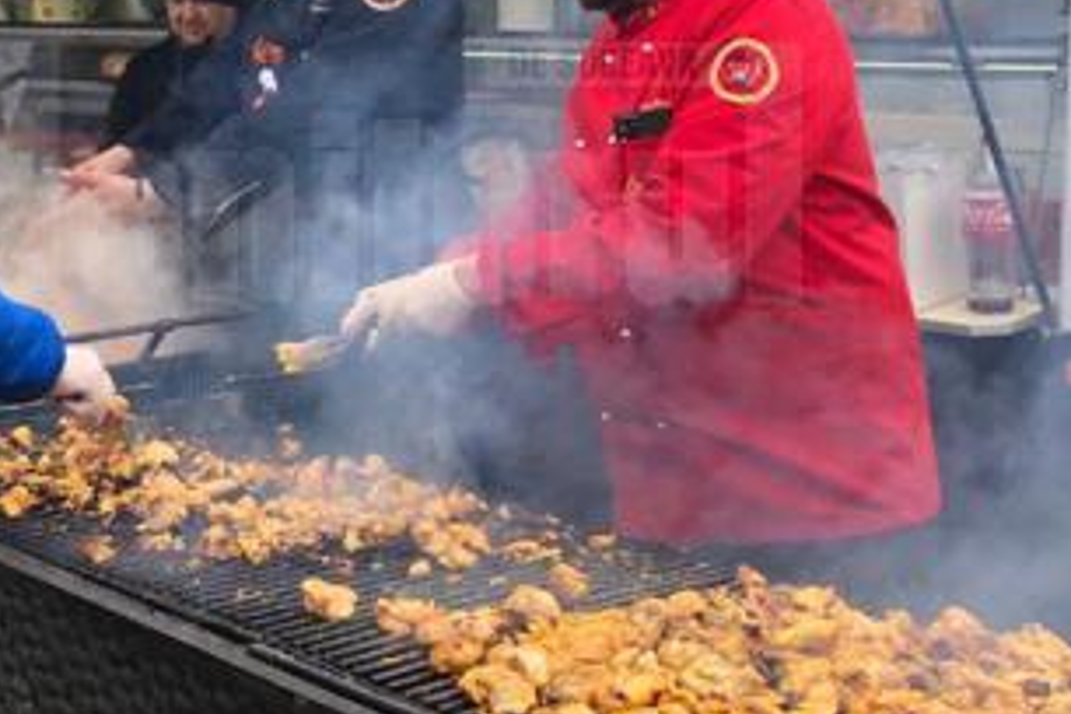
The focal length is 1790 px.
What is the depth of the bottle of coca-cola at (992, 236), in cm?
428.9
